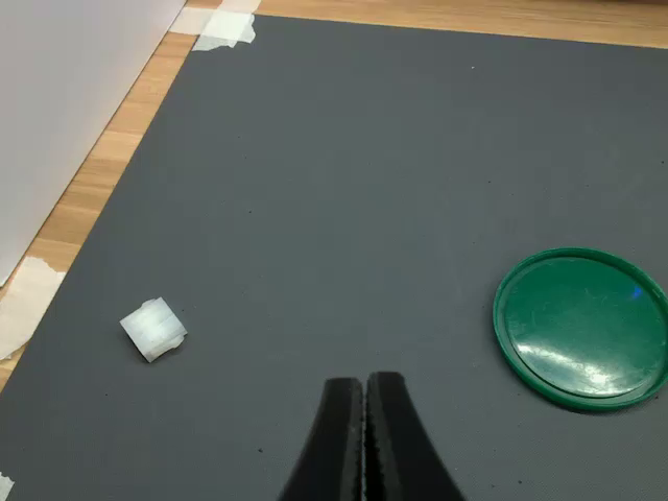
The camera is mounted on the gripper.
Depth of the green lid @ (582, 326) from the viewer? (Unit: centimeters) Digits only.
31.5
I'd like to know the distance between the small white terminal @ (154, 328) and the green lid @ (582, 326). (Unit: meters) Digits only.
0.216
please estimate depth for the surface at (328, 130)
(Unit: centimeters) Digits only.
41.2
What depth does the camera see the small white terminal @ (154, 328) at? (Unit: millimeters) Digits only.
330
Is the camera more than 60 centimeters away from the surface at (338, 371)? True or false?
false
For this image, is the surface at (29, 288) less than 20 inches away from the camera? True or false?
true
